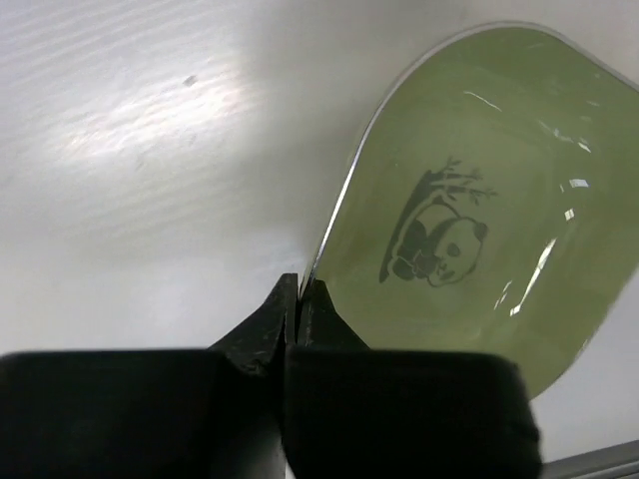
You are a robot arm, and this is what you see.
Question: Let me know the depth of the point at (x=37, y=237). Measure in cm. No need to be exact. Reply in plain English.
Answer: The point at (x=37, y=237) sits 17 cm from the camera.

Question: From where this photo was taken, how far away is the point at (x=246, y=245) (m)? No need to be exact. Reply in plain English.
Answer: The point at (x=246, y=245) is at a depth of 0.18 m.

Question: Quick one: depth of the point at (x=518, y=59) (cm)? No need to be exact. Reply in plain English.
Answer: Seen from the camera, the point at (x=518, y=59) lies at a depth of 16 cm.

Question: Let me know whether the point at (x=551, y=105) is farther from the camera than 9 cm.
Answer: yes

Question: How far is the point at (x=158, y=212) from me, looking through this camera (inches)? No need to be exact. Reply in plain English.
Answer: Along the camera's viewing axis, the point at (x=158, y=212) is 7 in out.

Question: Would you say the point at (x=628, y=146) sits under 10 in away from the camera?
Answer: yes

